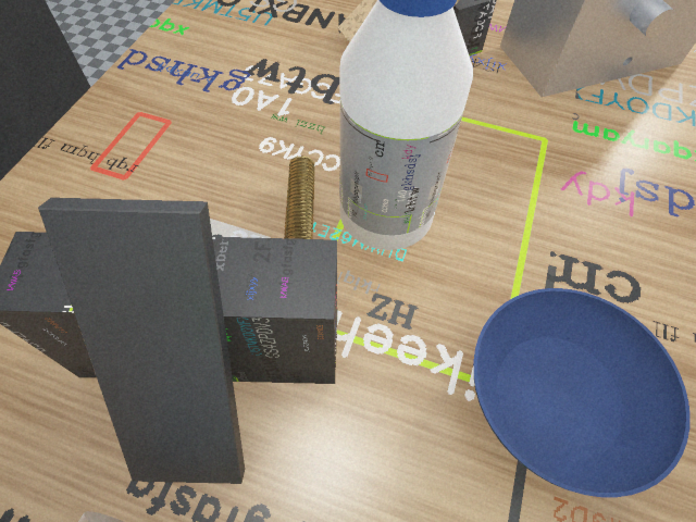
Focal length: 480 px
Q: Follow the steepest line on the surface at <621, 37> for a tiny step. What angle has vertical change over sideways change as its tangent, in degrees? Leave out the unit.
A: 90
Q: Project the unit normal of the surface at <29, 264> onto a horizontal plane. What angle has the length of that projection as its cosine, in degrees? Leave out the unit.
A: 90
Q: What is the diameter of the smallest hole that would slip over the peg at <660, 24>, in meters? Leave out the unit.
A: 0.019
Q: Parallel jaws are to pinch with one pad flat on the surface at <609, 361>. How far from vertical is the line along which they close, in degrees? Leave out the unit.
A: 42
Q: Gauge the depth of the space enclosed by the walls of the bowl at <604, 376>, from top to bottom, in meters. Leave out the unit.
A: 0.022
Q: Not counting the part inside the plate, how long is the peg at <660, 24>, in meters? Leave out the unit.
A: 0.017
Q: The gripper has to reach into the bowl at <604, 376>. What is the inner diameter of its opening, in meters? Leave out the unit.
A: 0.089
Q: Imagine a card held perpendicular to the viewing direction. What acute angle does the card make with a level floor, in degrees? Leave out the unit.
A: 31
